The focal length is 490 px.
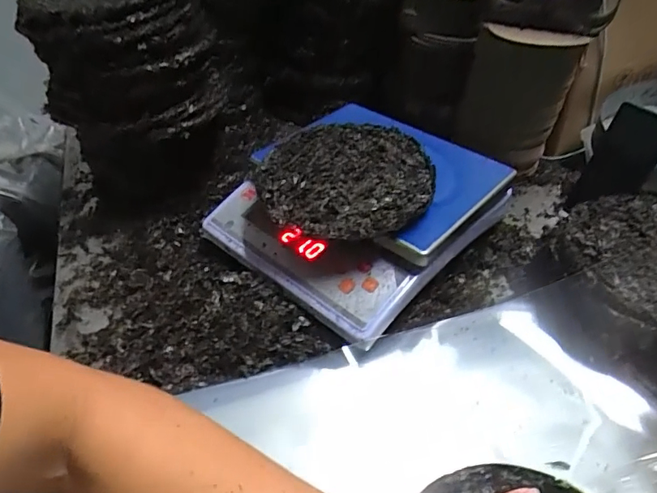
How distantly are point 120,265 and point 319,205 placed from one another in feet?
0.961

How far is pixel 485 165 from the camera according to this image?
0.625 m

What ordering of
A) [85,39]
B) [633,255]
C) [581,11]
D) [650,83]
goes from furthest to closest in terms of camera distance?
[650,83] > [581,11] > [85,39] > [633,255]

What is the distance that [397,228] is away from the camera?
1.669ft

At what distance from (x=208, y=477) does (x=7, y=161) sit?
0.843 m

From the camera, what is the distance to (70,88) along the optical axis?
58.9cm

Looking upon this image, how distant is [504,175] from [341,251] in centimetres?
22.7

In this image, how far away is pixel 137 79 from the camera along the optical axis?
0.569 metres

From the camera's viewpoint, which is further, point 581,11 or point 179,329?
point 581,11

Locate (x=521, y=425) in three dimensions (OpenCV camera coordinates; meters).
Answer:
(0.180, 0.167, 0.460)

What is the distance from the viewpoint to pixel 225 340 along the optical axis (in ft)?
1.710

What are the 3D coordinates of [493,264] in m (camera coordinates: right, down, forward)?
(0.214, 0.024, 0.638)

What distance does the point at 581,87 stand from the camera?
2.384 feet

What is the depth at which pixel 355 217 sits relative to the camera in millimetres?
519

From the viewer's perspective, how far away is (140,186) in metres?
0.819

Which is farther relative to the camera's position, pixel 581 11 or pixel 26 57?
pixel 26 57

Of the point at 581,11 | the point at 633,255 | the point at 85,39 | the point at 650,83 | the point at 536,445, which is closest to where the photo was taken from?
the point at 536,445

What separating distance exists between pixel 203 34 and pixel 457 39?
1.270 ft

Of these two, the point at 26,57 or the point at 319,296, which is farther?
the point at 26,57

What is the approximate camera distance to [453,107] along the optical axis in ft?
2.580

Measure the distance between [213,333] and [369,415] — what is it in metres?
0.186

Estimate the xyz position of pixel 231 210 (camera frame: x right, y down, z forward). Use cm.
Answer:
(-12.5, -4.7, 63.6)

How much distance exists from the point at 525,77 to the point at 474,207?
0.242 meters
